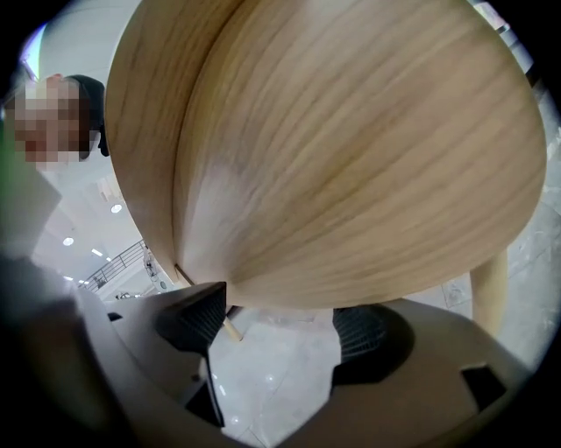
[request] Now find how far the point at (228, 321) is from the point at (307, 318). Use metres.
[reply] 0.398 m
[request] Tell me: the point at (307, 318) or the point at (228, 321), which is nearer the camera?
[reply] the point at (307, 318)
[request] Camera distance of the point at (269, 324)? Use metres.
[reply] 0.529 m
[request] Between the point at (269, 324) and the point at (258, 341), what's the distance? Use metres.
[reply] 0.095 m
[request] Checking: how far is the point at (299, 331) from my camera right now? Use metres.
[reply] 0.395 m
[request] Estimate the distance from the camera to the point at (330, 321). Use metres.
[reply] 0.352 m
[request] How far does the camera sit from the point at (258, 341)? Use metres.
[reply] 0.462 m
